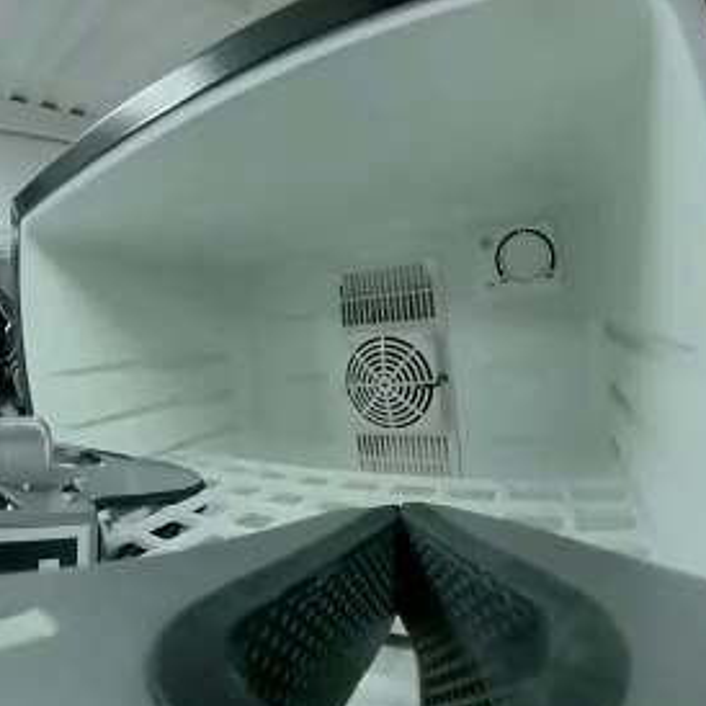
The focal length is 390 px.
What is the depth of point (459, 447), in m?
0.34
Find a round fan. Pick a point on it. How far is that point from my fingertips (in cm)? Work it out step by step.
Where the fingertips would meet: pixel (382, 503), depth ≈ 10.7 cm
Round fan: pixel (390, 374), depth ≈ 36.8 cm
Forward = object depth - fingertip depth = 36.8 - 10.7 = 26.1 cm
Right of the fingertips ≈ -0.8 cm
Down from the fingertips ≈ -0.1 cm
Distance = √(forward² + right² + down²) = √(26.1² + (-0.8)² + (-0.1)²) = 26.1 cm
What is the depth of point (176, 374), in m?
0.35
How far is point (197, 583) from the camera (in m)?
0.06
